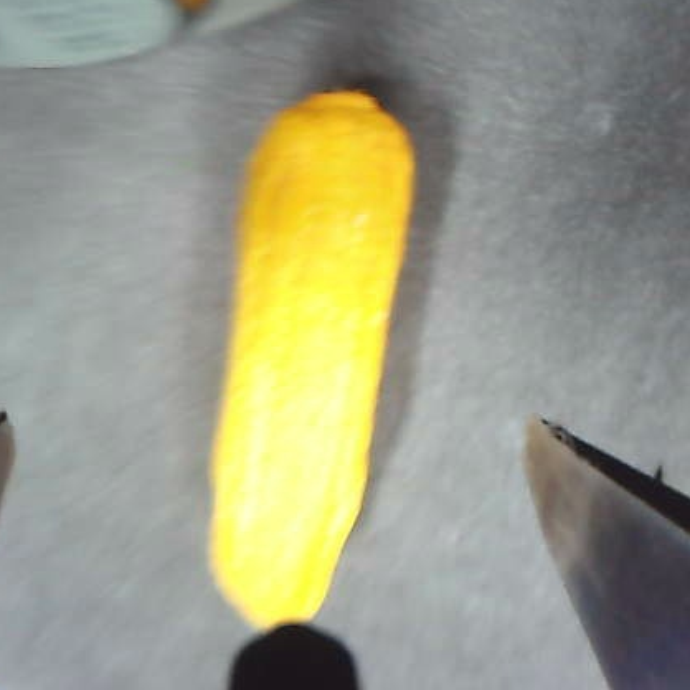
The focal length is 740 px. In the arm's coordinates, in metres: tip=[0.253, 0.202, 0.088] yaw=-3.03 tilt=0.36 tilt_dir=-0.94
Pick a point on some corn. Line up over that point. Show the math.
Corn: at (311, 360)
Spot straight below the gripper: (315, 391)
Error right in the picture ≈ -0.001 m
Error up in the picture ≈ 0.007 m
Picture right, in the arm's axes = (cos(yaw), sin(yaw)) = (cos(-3.03), sin(-3.03)) = (-0.994, -0.111)
Picture up, in the arm's axes = (-sin(yaw), cos(yaw)) = (0.111, -0.994)
Move = error right × picture right + error up × picture up = -0.001 × (-0.994, -0.111) + 0.007 × (0.111, -0.994) = (0.002, -0.007) m
New position = tip + move = (0.253, 0.202) + (0.002, -0.007) = (0.255, 0.195) m
Distance to move = √(0.002² + (-0.007)²) = 0.007 m
Lined up before the move (within 0.02 m)? 0.007 < 0.02, so yes
